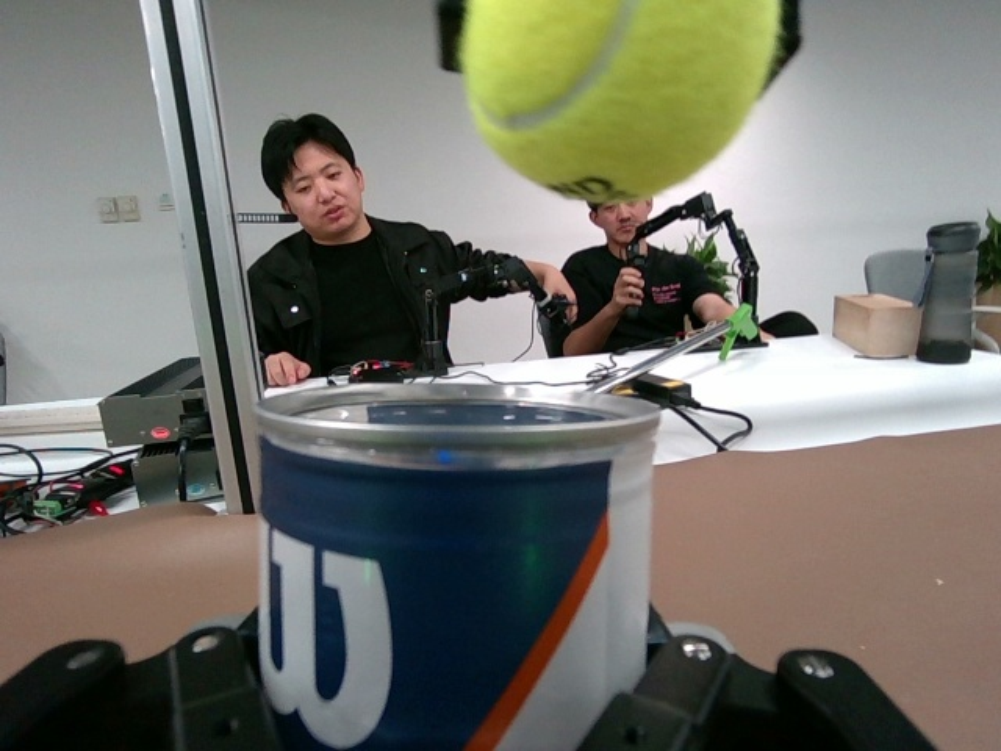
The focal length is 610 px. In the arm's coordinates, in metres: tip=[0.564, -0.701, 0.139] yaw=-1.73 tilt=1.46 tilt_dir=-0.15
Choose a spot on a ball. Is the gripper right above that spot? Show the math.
Ball: pixel (620, 86)
Where the gripper would land: (467, 611)
Offset right in the image ≈ 0.045 m
Offset up in the image ≈ 0.003 m
Image right, in the arm's axes = (cos(yaw), sin(yaw)) = (cos(-1.73), sin(-1.73)) = (-0.159, -0.987)
Image up, in the arm's axes = (-sin(yaw), cos(yaw)) = (0.987, -0.159)
Move = offset right × image right + offset up × image up = 0.045 × (-0.159, -0.987) + 0.003 × (0.987, -0.159) = (-0.004, -0.045) m
New position = tip + move = (0.564, -0.701) + (-0.004, -0.045) = (0.560, -0.746) m
Length of the move = √((-0.004)² + (-0.045)²) = 0.045 m
Lined up (within 0.02 m)? 0.045 ≥ 0.02, so no
